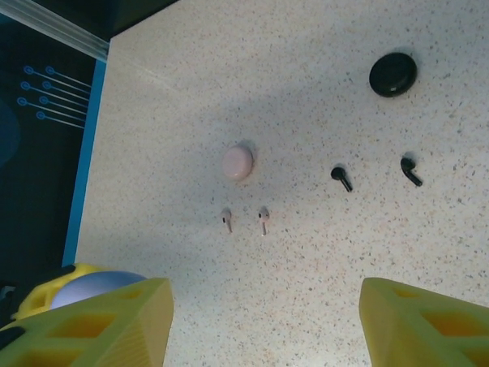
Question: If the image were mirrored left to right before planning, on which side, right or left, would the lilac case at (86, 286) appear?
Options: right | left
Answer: right

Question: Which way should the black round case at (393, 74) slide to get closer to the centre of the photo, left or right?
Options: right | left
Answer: left

